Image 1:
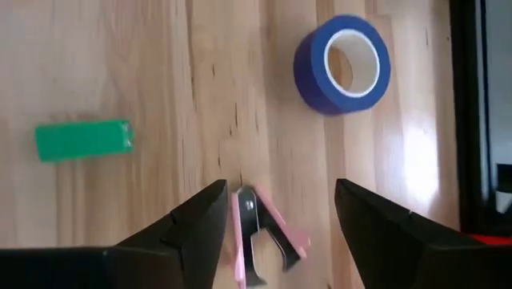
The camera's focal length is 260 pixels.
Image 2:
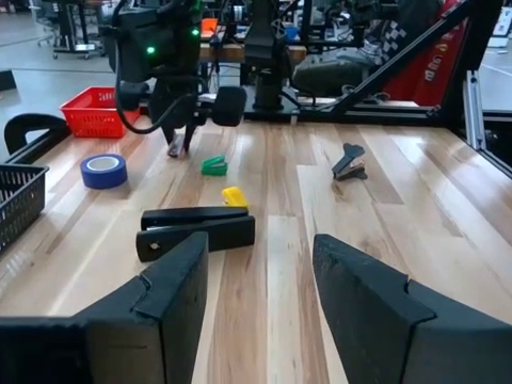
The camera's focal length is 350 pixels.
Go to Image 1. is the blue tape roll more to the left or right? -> right
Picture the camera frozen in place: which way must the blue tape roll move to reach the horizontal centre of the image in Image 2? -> right
